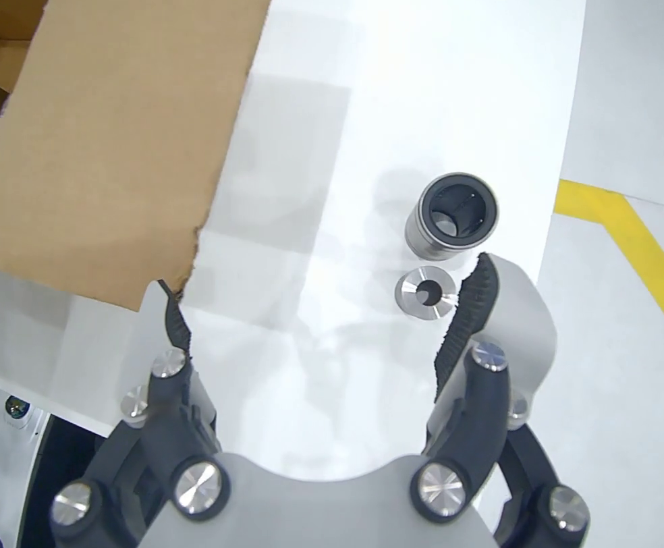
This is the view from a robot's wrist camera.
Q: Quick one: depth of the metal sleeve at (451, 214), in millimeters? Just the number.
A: 264
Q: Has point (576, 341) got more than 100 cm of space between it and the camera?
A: no
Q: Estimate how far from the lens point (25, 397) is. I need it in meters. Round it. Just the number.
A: 0.30
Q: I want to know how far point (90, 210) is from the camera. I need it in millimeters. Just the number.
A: 134
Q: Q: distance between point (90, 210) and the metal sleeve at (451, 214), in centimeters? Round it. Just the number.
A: 24
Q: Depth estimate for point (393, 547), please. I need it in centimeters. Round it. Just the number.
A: 5
